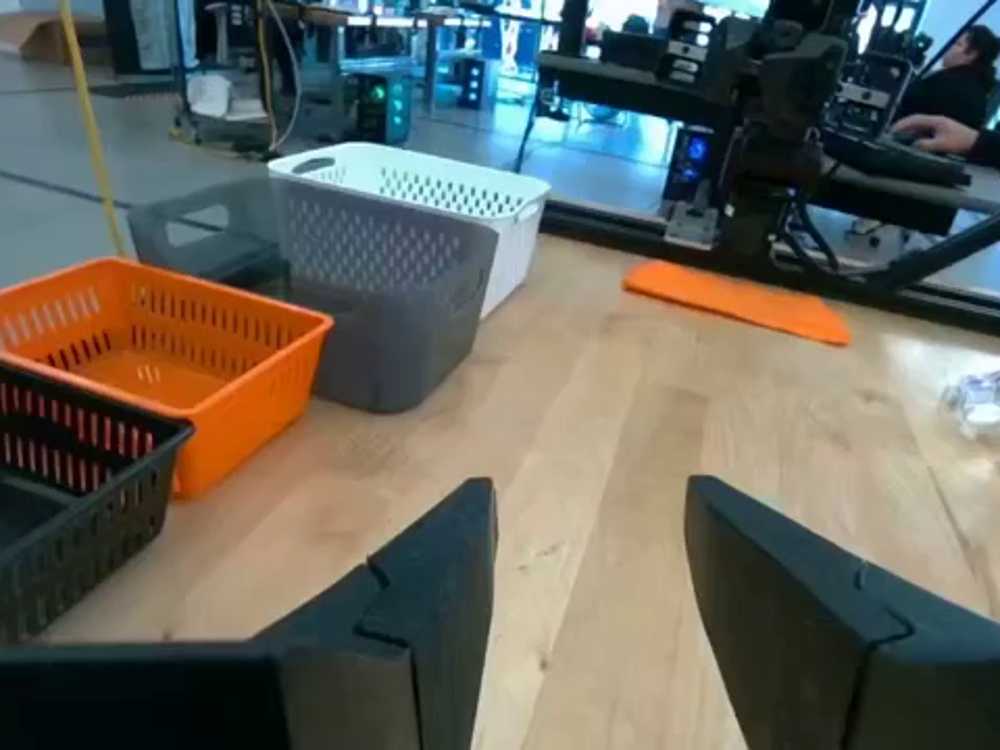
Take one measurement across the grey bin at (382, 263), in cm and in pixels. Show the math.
Real size ≈ 20.5 cm
Opposite edges: (137, 248), (476, 329)
Size in the image = √((476 - 137)² + (329 - 248)²) = 349 px
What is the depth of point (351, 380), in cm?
37.8
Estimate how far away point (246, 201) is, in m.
0.47
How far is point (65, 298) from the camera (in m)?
0.36
